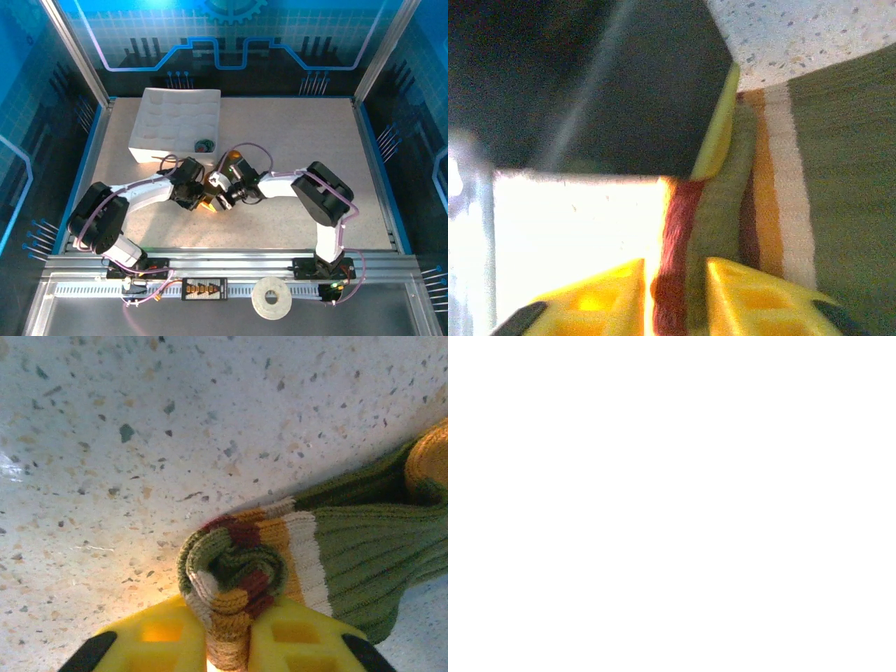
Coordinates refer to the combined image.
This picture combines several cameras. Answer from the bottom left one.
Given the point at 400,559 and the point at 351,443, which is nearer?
the point at 351,443

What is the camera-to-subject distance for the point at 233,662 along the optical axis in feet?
0.256

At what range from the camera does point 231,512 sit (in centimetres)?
8.6

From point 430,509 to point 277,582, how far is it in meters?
0.059

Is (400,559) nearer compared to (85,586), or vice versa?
(85,586)

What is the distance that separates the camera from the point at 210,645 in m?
0.075

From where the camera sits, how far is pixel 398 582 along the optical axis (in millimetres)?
116

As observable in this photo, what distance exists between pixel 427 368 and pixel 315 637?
0.085m

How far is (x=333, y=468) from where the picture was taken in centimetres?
9.0

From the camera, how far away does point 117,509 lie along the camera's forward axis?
7.4cm

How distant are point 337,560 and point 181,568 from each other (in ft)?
0.181

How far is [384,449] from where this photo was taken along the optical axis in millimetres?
93

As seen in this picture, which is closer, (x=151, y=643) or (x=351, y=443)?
(x=151, y=643)

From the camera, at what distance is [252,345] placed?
6.3cm

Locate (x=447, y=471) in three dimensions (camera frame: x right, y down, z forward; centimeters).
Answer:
(7.5, -1.1, 9.0)

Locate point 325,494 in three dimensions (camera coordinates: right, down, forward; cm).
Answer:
(3.3, -0.3, 9.0)

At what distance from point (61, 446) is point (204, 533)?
0.143 ft
